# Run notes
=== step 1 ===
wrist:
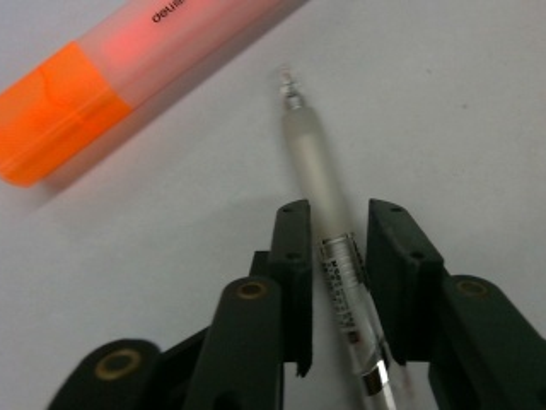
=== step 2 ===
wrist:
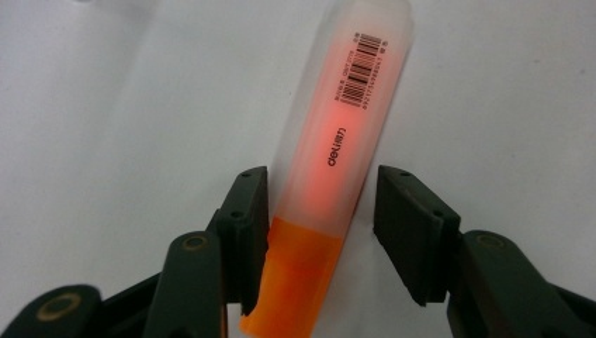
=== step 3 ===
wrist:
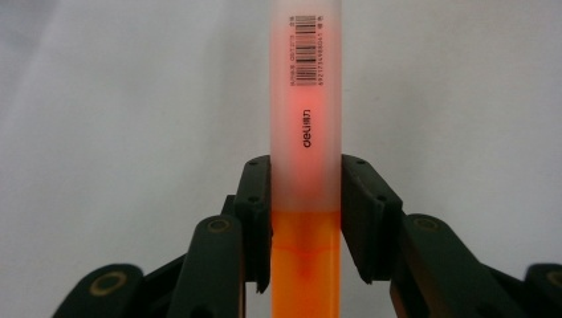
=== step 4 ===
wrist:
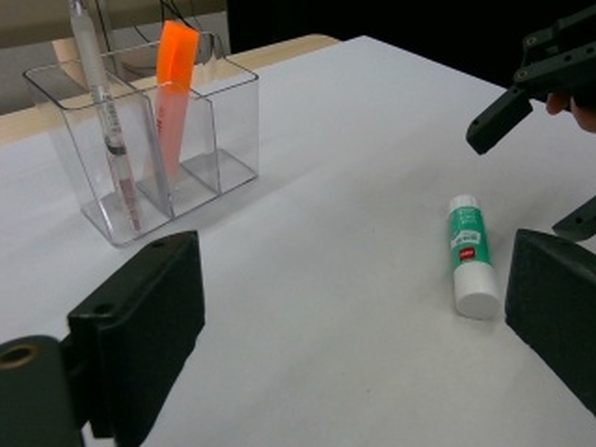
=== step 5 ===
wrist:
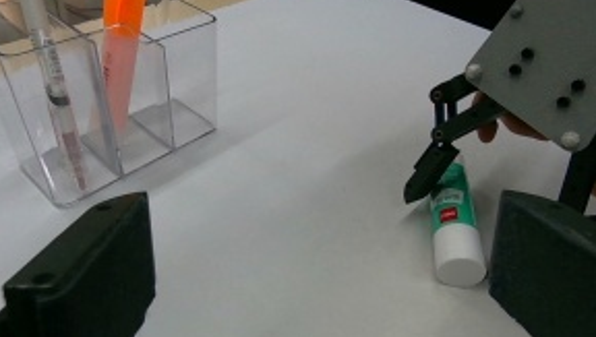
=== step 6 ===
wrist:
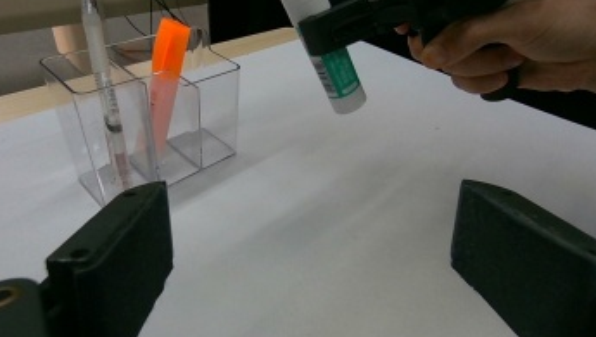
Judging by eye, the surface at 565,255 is 7.0 cm from the camera.
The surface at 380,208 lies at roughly 32.0 cm from the camera.
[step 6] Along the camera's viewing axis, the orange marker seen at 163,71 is 24.9 cm out.
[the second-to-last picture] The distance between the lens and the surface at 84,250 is 7.3 cm.
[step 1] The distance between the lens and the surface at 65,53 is 11.3 cm.
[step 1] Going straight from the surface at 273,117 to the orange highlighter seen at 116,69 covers 4.7 cm.
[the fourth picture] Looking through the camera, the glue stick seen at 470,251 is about 25.6 cm away.
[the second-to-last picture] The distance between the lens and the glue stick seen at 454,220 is 26.0 cm.
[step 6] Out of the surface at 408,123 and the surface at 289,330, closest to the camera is the surface at 289,330.
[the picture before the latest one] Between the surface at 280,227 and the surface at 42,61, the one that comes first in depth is the surface at 42,61.
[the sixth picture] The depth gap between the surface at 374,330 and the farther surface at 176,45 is 4.1 cm.
